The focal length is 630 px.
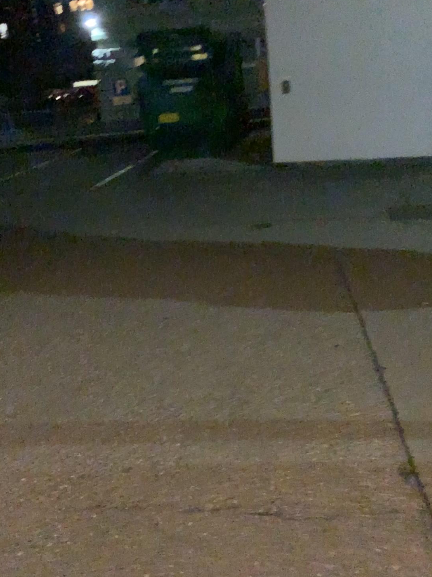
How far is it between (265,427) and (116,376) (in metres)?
1.05

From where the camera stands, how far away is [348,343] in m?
3.77

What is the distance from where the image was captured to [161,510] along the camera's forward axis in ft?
7.69

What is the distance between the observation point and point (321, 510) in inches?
88.4

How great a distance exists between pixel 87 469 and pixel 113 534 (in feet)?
1.63

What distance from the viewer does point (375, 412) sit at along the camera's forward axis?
293 cm

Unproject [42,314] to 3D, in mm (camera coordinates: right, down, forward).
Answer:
(-1328, 198, 4840)

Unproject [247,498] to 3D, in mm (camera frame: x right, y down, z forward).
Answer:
(118, 784, 2360)

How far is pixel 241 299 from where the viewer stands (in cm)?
478

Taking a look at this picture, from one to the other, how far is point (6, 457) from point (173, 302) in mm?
2191

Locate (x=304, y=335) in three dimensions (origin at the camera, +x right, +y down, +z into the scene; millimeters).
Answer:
(556, 295, 3972)

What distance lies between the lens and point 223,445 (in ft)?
9.08

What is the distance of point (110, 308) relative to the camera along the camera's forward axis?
482 centimetres

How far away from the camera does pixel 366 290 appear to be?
4757mm

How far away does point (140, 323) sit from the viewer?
4410 mm
